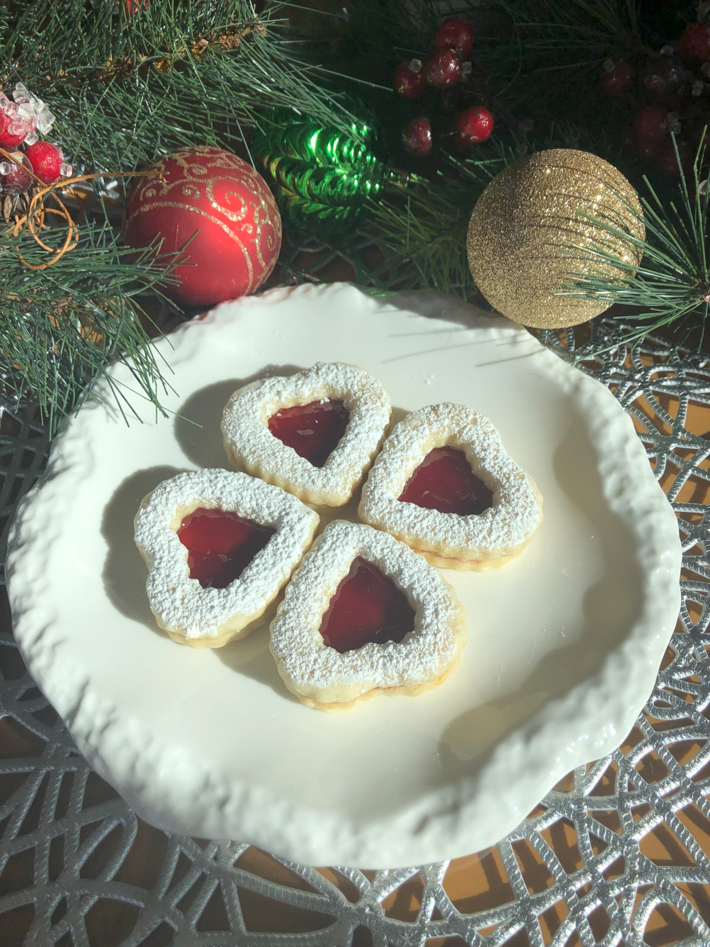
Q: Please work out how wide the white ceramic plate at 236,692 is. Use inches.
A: 9.1 inches
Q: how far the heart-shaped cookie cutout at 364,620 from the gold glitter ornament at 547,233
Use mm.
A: 148 millimetres
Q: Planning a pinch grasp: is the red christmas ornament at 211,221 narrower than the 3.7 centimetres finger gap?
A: no
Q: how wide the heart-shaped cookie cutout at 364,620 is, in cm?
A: 6.1 centimetres
